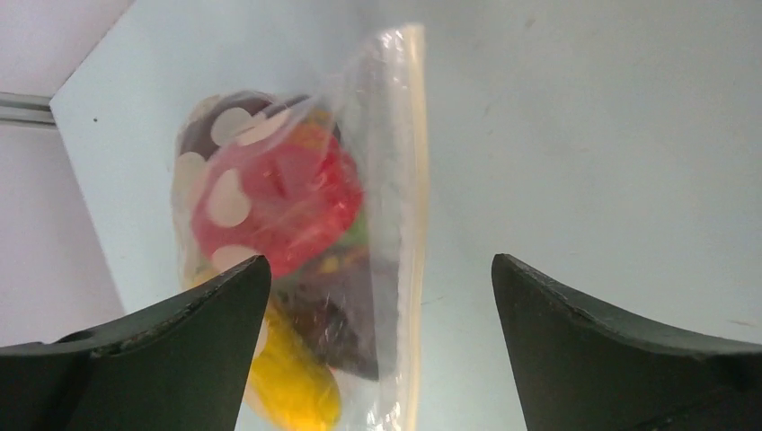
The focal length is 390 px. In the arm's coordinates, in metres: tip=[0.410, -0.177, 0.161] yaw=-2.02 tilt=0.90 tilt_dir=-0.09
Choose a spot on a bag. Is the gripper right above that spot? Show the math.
Bag: pixel (300, 184)
Going straight down, the gripper lands at: (462, 234)
Offset right in the image ≈ -0.067 m
Offset up in the image ≈ 0.034 m
Image right, in the arm's axes = (cos(yaw), sin(yaw)) = (cos(-2.02), sin(-2.02)) = (-0.434, -0.901)
Image up, in the arm's axes = (-sin(yaw), cos(yaw)) = (0.901, -0.434)
Move = offset right × image right + offset up × image up = -0.067 × (-0.434, -0.901) + 0.034 × (0.901, -0.434) = (0.060, 0.046) m
New position = tip + move = (0.410, -0.177) + (0.060, 0.046) = (0.470, -0.131) m
Length of the move = √(0.060² + 0.046²) = 0.076 m
Lined up (within 0.02 m)? 0.076 ≥ 0.02, so no
